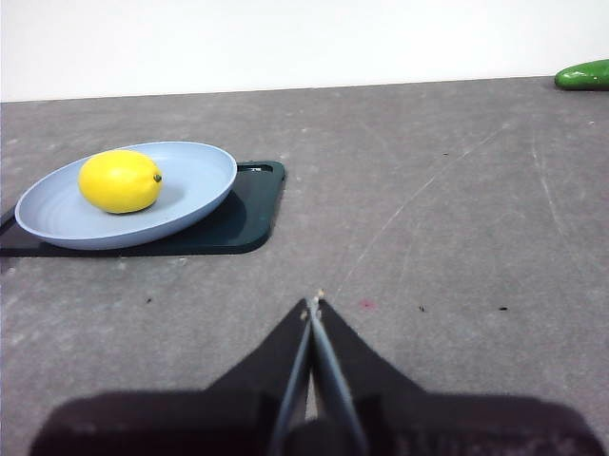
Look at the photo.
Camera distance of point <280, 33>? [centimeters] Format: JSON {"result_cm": 70.8}
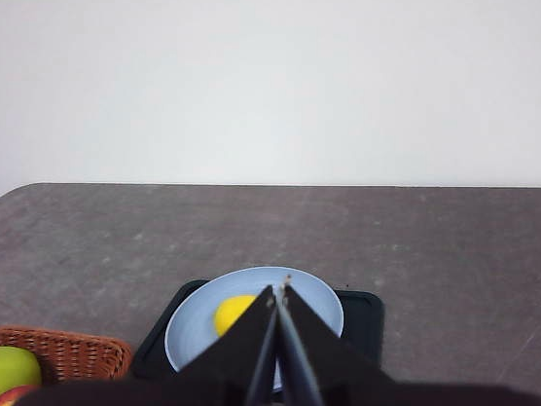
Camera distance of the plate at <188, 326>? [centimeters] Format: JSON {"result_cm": 50.6}
